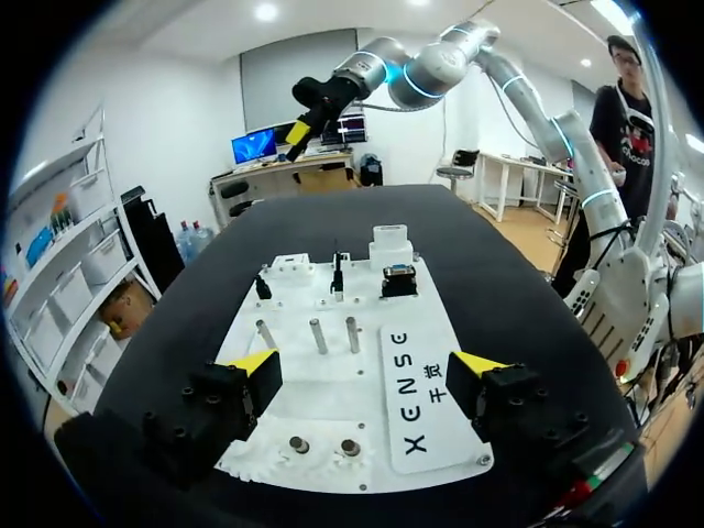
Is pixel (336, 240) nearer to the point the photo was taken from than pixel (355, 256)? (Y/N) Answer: N
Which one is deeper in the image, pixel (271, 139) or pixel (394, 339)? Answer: pixel (271, 139)
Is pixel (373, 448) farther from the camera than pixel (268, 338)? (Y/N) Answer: N
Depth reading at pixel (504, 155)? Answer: around 212.2 centimeters
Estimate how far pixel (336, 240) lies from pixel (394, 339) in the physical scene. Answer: around 26.0 centimeters
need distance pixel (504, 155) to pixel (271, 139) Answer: around 285.2 centimeters
